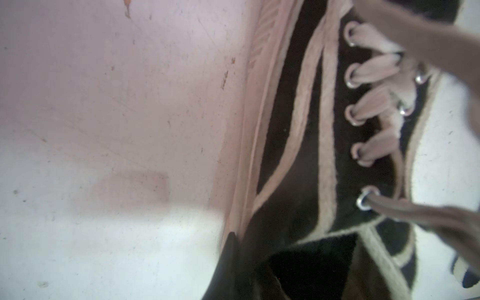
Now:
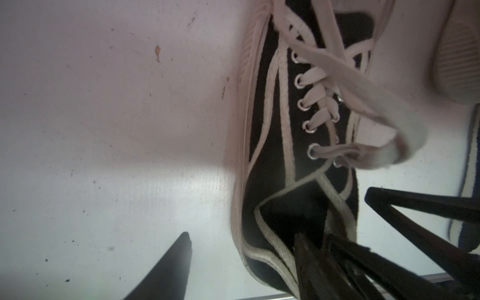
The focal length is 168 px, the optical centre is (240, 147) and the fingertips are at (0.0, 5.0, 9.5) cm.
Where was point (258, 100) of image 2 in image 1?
[283, 97]
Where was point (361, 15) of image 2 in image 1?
out of view
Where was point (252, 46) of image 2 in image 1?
[280, 10]
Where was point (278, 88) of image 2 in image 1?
[320, 81]
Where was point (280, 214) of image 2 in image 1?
[297, 268]
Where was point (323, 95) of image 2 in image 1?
[388, 105]
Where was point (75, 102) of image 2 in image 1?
out of view
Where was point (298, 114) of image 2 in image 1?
[345, 129]
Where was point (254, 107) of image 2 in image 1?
[274, 108]
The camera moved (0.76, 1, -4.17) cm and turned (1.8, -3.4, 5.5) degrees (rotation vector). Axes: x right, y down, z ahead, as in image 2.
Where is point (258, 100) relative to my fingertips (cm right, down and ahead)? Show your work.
Match in image 1: (283, 97)
Lens distortion: small
With the camera's turn undone = (283, 97) rotated by (-1.8, 3.4, -5.5) degrees = (289, 98)
Disparity in x = 289 − 258 = 31 px
Pixels from centre = 289 − 240 = 49 px
Depth = (focal length × move right − pixels from centre × move ahead) / disparity = (168 × 0.76 − 49 × (-4.17)) / 31 = (127.68 − (-204.33)) / 31 = 332.01 / 31 = 10.7 cm
Right of the camera ≈ 1.2 cm
Down from the camera ≈ -2.8 cm
Offset = (right, down, depth) − fingertips = (1.2, -2.8, 10.7) − (0.0, 5.0, 9.5) = (1.2, -7.8, 1.2) cm
Between the fingers? no
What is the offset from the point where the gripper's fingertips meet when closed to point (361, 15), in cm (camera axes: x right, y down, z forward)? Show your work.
Match in image 1: out of view, so can't triangulate
Depth by eye ≈ 11.3 cm
Right of the camera ≈ 8.2 cm
Down from the camera ≈ -8.4 cm
Offset = (right, down, depth) − fingertips = (8.2, -8.4, 11.3) − (0.0, 5.0, 9.5) = (8.2, -13.4, 1.8) cm
Between the fingers? no
